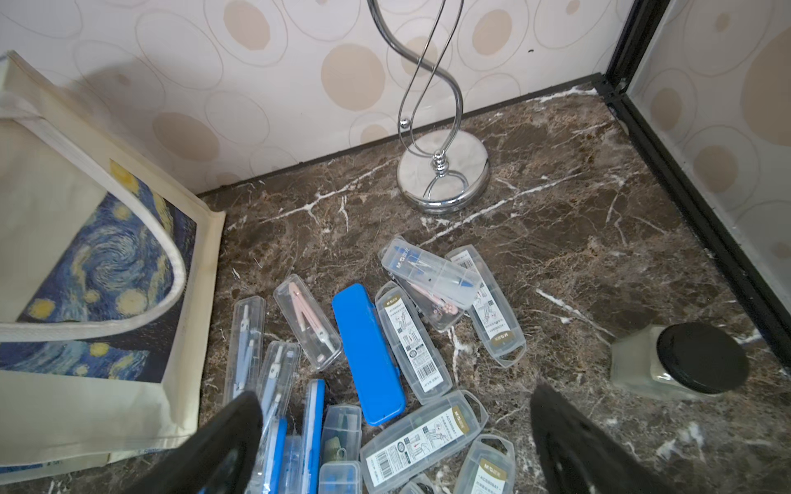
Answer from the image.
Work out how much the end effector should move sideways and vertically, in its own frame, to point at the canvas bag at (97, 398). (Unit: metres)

left: 0.301m / down: 0.166m

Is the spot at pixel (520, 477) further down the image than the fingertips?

yes

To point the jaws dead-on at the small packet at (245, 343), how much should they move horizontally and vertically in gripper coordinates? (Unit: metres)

left: 0.214m / down: 0.206m

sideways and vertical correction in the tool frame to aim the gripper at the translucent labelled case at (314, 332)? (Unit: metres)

left: 0.110m / down: 0.178m

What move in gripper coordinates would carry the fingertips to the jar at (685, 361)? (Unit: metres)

right: 0.197m / down: 0.062m / forward: 0.074m

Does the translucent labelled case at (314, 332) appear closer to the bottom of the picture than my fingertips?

no

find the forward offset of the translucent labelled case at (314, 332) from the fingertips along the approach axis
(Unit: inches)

8.8in

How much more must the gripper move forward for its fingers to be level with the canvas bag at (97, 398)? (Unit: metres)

0.120m

